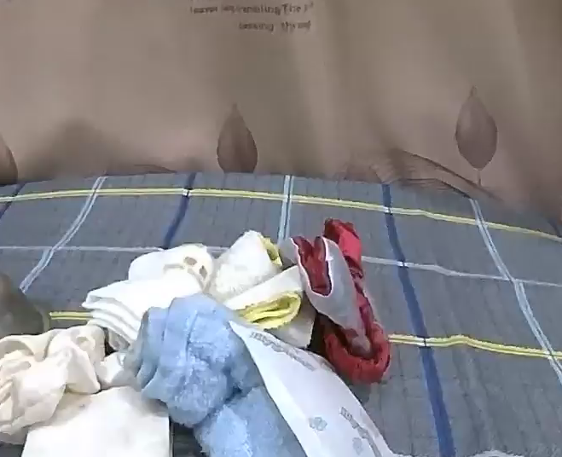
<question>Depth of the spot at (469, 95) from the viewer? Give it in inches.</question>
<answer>The camera is 21.5 in from the spot at (469, 95).</answer>
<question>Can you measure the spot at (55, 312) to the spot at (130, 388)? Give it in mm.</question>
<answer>~147 mm</answer>
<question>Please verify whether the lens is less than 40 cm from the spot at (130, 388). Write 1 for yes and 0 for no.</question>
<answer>1</answer>
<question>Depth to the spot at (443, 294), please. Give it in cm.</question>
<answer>About 40.7 cm from the camera.</answer>
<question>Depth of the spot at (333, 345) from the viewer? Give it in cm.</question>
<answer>Approximately 28.3 cm.</answer>
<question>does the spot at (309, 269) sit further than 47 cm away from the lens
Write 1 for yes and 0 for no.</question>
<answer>0</answer>
